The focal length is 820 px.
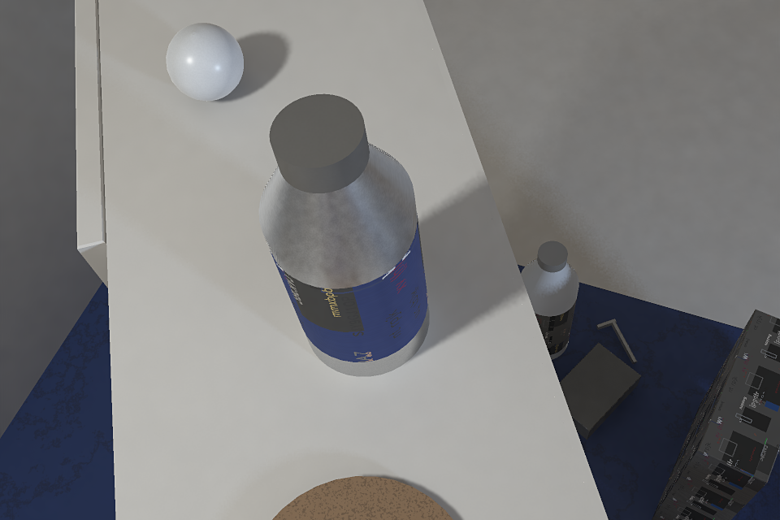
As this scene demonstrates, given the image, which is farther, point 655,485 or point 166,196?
point 655,485

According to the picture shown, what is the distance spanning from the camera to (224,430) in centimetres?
34.3

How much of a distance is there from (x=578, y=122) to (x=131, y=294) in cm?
195.7

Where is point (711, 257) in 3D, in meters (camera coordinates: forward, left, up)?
(1.942, -0.760, 0.005)

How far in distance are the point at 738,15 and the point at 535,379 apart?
2.334m

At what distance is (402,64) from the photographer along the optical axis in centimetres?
44.3

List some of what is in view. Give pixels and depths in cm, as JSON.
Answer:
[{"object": "bottle", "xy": [552, 294], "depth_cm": 85.7}, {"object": "hex key", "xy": [619, 336], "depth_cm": 98.0}]

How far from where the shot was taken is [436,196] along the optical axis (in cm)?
39.5

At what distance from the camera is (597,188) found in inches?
81.87

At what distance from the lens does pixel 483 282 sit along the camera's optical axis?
36.7cm

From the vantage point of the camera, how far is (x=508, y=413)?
0.334m

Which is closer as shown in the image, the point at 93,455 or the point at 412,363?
the point at 412,363

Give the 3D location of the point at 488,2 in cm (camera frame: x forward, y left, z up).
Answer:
(247.3, -29.7, 77.5)

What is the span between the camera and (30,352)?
1.005 m

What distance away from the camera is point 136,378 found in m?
0.360

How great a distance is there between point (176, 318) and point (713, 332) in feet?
2.541

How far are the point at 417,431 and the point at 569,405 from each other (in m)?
0.620

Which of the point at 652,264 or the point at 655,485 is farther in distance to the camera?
the point at 652,264
